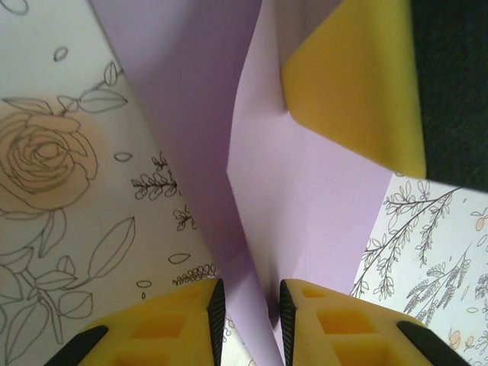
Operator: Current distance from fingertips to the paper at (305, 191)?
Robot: 44mm
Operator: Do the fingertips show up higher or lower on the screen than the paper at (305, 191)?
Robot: lower
